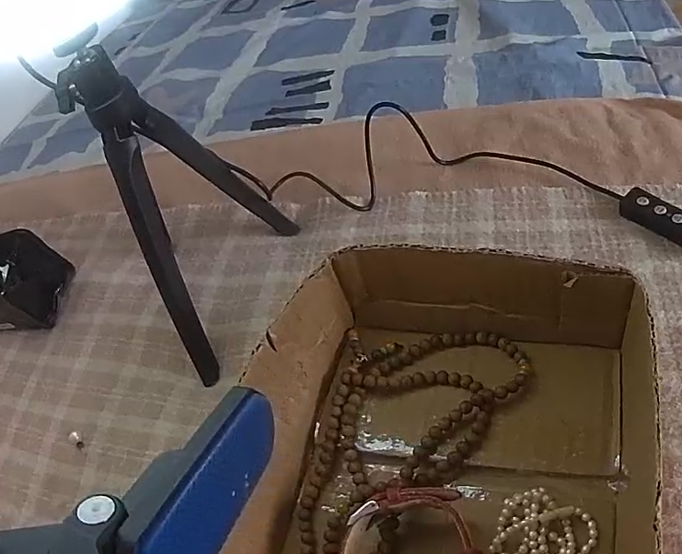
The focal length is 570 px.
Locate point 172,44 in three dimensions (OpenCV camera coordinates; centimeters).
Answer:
(-28.6, -35.1, 82.3)

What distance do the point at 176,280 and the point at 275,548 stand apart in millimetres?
163

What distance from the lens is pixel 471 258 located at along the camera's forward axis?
0.896 feet

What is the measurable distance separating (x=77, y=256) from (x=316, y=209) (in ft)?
0.76

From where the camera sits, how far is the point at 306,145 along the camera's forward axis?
48.6cm

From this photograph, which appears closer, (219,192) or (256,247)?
(256,247)

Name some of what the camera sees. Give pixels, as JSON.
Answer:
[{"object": "cardboard box", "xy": [639, 372]}]

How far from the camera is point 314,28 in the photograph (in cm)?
72.4

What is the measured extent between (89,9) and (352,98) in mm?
362

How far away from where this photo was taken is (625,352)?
0.26 m

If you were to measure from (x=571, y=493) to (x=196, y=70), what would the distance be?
670 mm

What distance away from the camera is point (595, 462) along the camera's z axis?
0.24m

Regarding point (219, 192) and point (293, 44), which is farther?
point (293, 44)

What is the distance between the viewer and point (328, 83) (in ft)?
1.96

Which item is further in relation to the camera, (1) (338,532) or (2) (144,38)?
(2) (144,38)

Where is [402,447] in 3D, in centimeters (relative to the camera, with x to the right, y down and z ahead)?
(2.7, 8.5, 27.3)

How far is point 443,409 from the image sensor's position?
11.02 inches

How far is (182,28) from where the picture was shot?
862 millimetres
